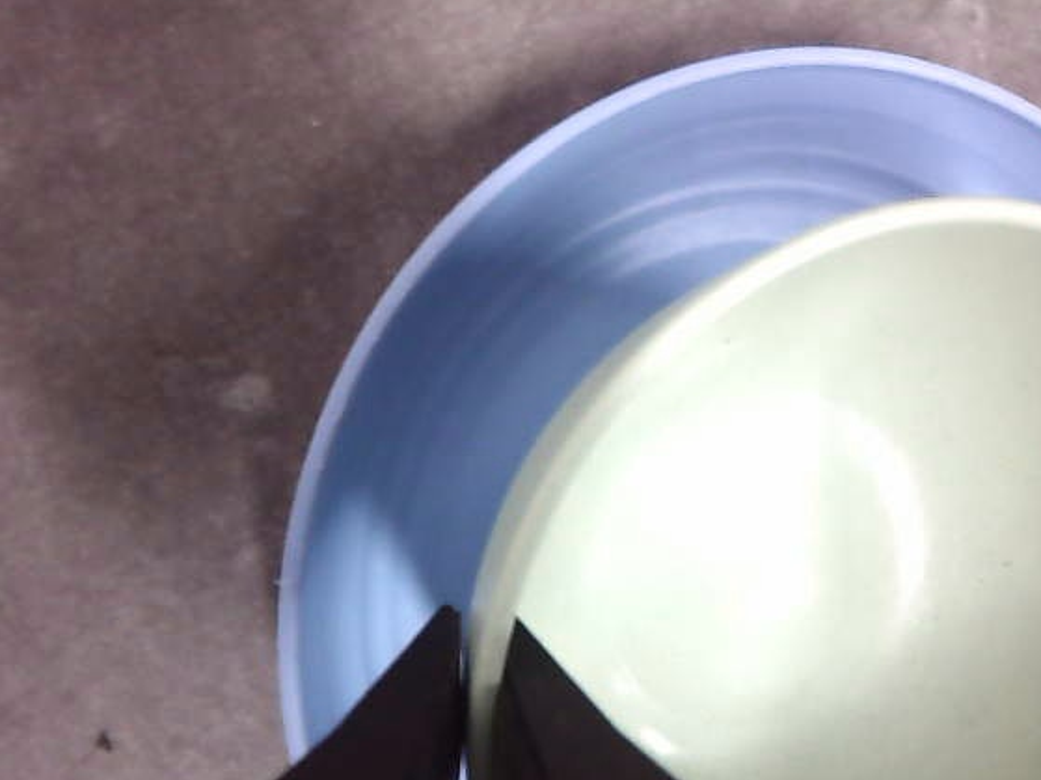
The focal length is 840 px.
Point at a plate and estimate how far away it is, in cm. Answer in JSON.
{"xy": [464, 371], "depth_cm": 16.1}
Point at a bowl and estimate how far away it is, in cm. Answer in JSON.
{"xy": [797, 537], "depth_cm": 14.4}
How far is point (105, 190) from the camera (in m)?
0.155
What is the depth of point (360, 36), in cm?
16.2
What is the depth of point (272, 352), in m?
0.163
